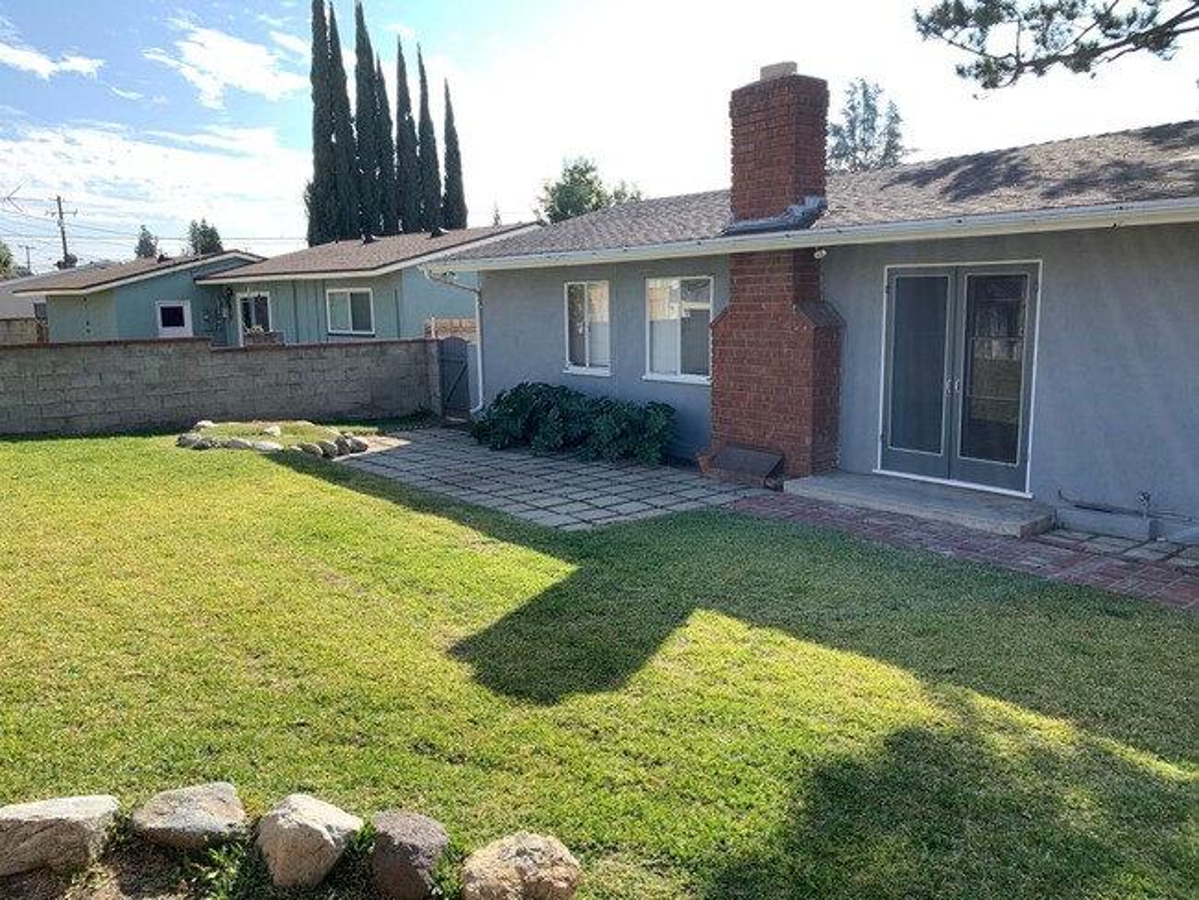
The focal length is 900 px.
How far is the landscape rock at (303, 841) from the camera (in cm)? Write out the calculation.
Opposite edges: (256, 826), (363, 826)
Actual size ~ 32.5 cm
Apparent size = 363 - 256 = 107 px
Depth = focal length * actual size / apparent size = 900 * 32.5 / 107 = 273.4 cm
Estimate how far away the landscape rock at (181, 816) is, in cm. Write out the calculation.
Opposite edges: (131, 828), (244, 809)
Actual size ~ 37.2 cm
Apparent size = sqrt((244 - 131)**2 + (828 - 809)**2) = 115 px
Depth = focal length * actual size / apparent size = 900 * 37.2 / 115 = 291.1 cm
